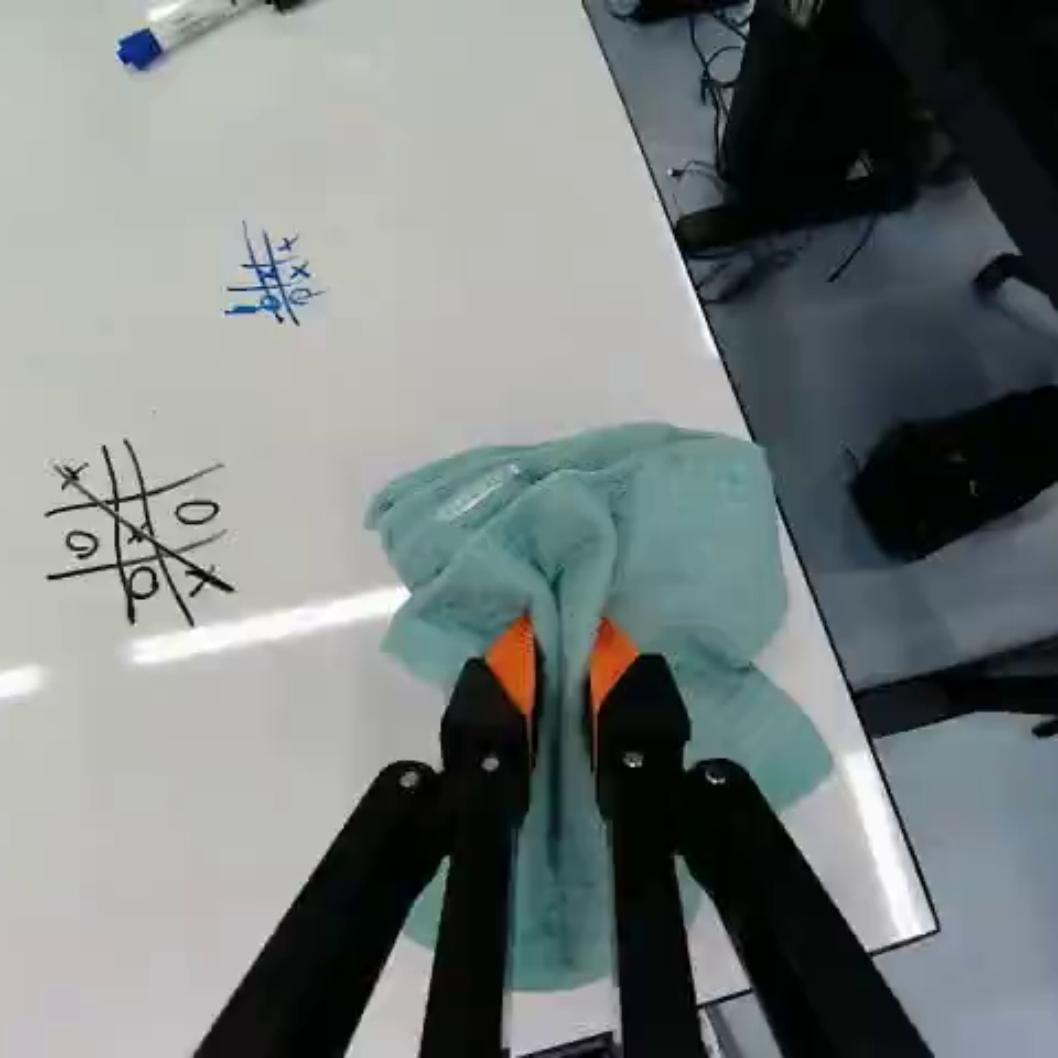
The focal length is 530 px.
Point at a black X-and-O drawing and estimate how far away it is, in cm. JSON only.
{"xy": [124, 545], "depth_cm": 28.7}
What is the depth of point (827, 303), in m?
1.232
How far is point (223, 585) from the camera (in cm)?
28.1
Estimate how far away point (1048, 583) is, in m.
1.073
